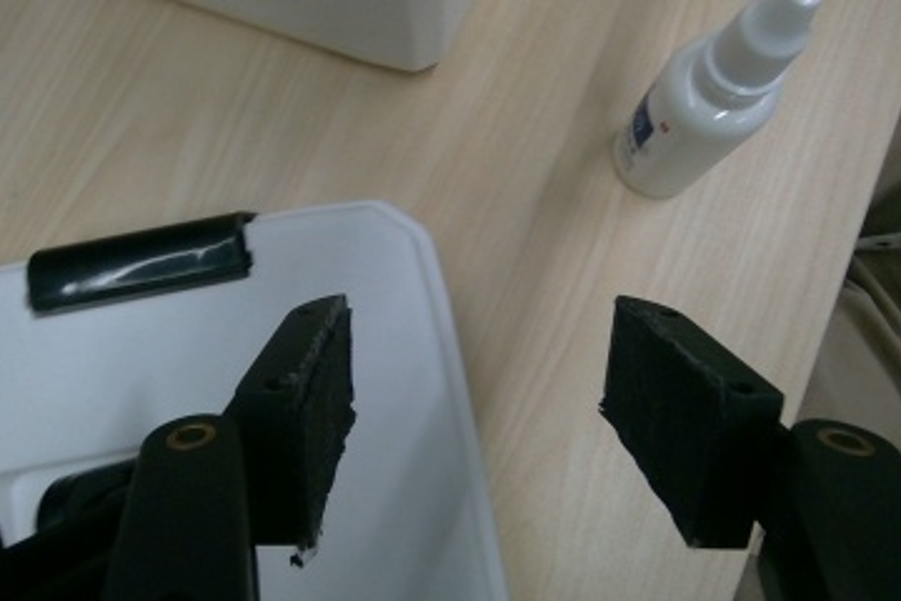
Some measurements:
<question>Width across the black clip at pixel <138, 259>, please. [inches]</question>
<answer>Maybe 0.8 in.</answer>
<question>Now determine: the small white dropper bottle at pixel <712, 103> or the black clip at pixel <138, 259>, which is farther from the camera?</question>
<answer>Farther: the black clip</answer>
